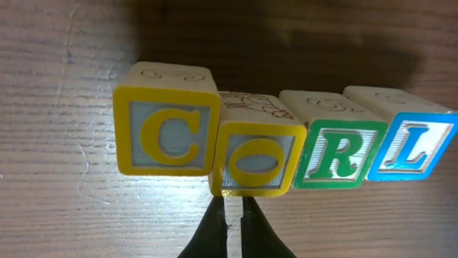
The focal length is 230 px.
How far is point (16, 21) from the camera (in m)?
0.08
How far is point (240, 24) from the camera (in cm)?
8.6
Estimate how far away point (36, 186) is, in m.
0.10
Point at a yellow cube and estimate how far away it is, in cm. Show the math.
Pixel: (261, 132)
Edges: (217, 142), (300, 153)
Size in pixels = √((300 − 217)² + (153 − 142)²) = 84 px
Actual size ≈ 2.8 cm
Depth = focal length × actual size / size in pixels = 230 × 2.8 / 84 = 7.7 cm
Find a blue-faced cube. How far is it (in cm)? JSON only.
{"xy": [422, 131], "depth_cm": 8.5}
